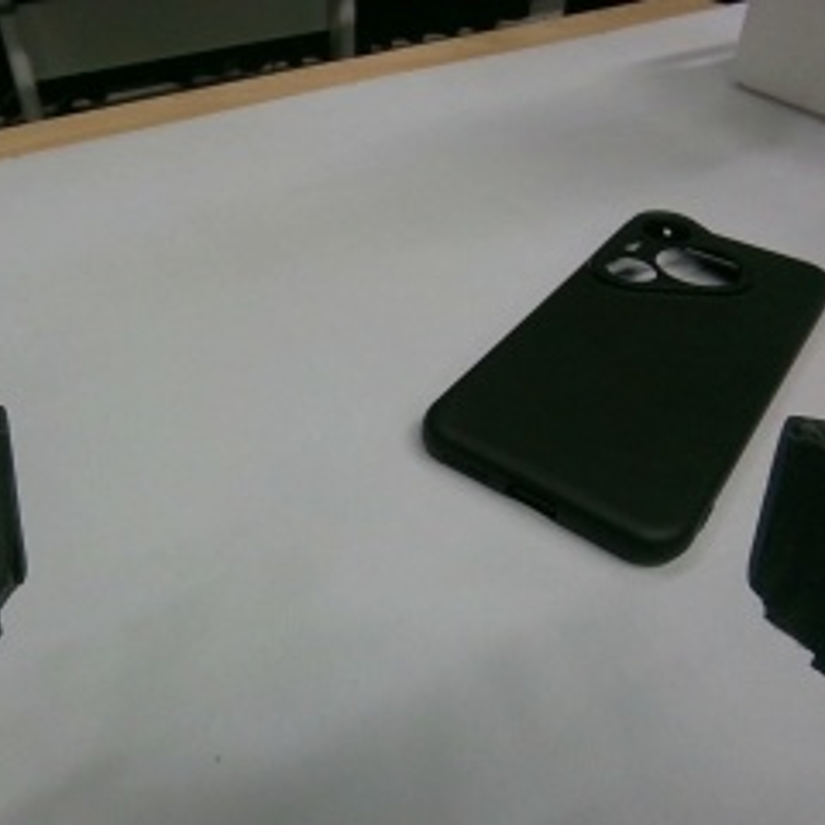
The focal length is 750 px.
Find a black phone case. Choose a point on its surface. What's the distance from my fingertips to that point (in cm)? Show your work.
Where the fingertips would meet: pixel (384, 456), depth ~ 11.2 cm
Black phone case: pixel (596, 421), depth ~ 21.0 cm
Ahead = object depth - fingertip depth = 21.0 - 11.2 = 9.8 cm
Right of the fingertips ~ 6.9 cm
Down from the fingertips ~ -0.4 cm
Total distance = sqrt(ahead**2 + right**2 + down**2) = sqrt(9.8**2 + 6.9**2 + (-0.4)**2) = 12.0 cm
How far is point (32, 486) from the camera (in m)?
0.205
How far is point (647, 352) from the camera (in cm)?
23.2
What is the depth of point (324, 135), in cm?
38.4
